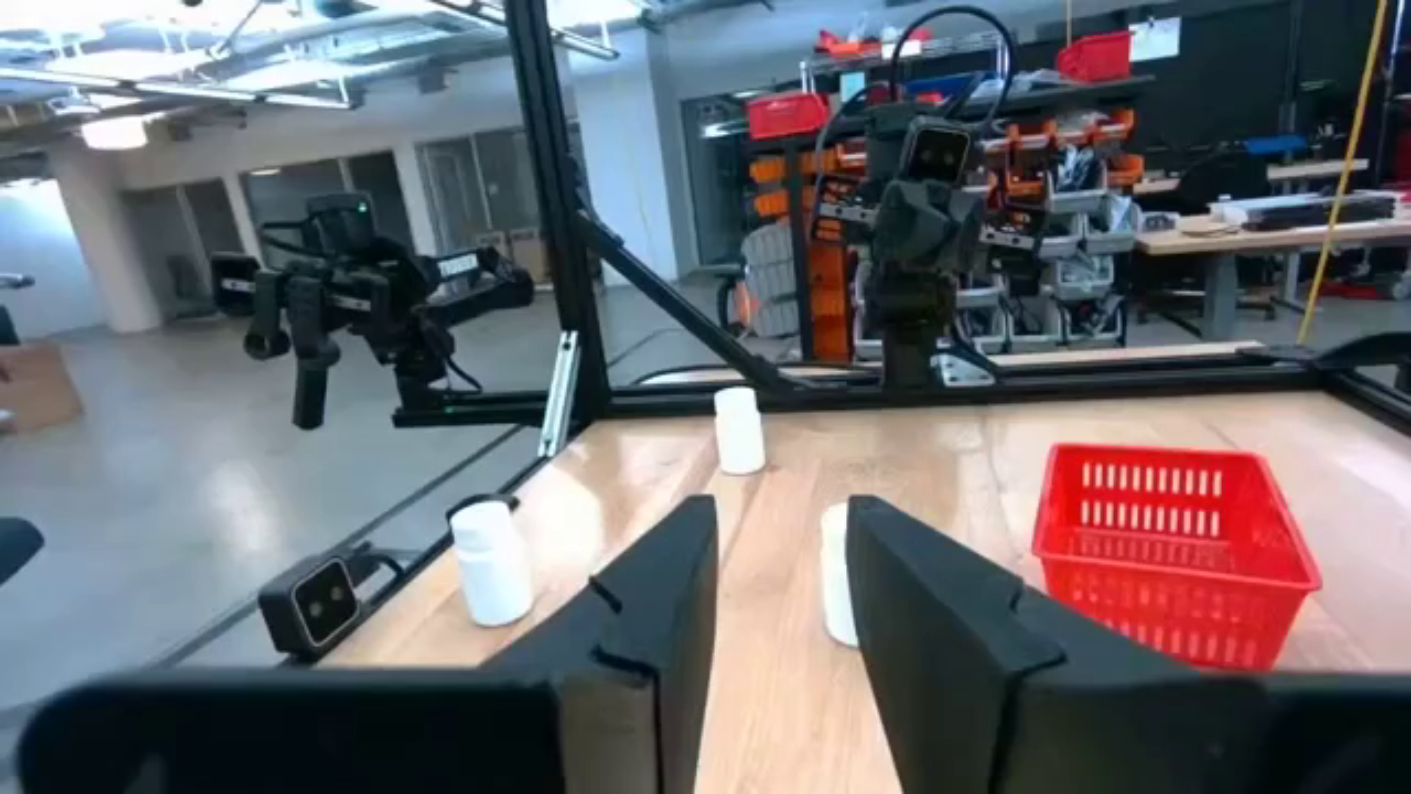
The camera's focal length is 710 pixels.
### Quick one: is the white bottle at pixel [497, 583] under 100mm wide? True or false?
true

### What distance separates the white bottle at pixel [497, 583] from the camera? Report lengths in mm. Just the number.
447

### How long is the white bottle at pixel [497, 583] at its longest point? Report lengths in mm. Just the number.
78

